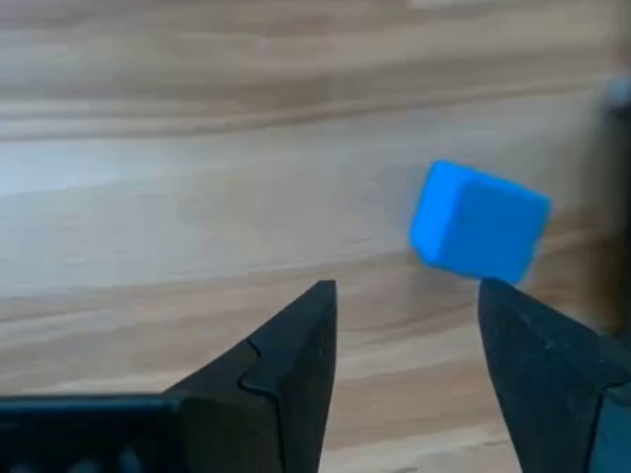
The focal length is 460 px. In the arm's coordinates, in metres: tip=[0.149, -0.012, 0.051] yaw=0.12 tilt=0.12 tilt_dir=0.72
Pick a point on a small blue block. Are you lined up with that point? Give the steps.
Small blue block: pixel (477, 221)
Going straight down, the gripper lands at: (378, 217)
Error right in the picture ~ 0.030 m
Error up in the picture ~ 0.006 m
Picture right, in the arm's axes = (cos(yaw), sin(yaw)) = (cos(0.12), sin(0.12)) = (0.993, 0.120)
Picture up, in the arm's axes = (-sin(yaw), cos(yaw)) = (-0.120, 0.993)
Move = error right * picture right + error up * picture up = 0.030 * (0.993, 0.120) + 0.006 * (-0.120, 0.993) = (0.029, 0.010) m
New position = tip + move = (0.149, -0.012) + (0.029, 0.010) = (0.178, -0.002) m
Length of the move = sqrt(0.029**2 + 0.010**2) = 0.031 m
Lined up (within 0.02 m)? 0.031 >= 0.02, so no
